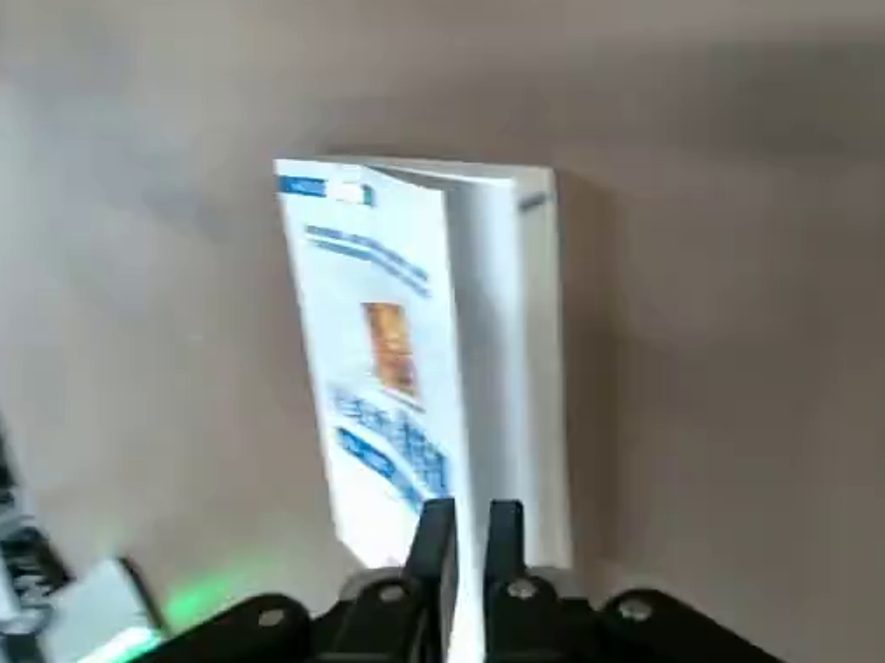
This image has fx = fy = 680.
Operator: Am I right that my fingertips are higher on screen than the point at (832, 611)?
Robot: Yes.
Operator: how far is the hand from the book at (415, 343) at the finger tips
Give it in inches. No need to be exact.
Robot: It's 5 in.
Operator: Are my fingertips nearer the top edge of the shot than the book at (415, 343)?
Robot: No.
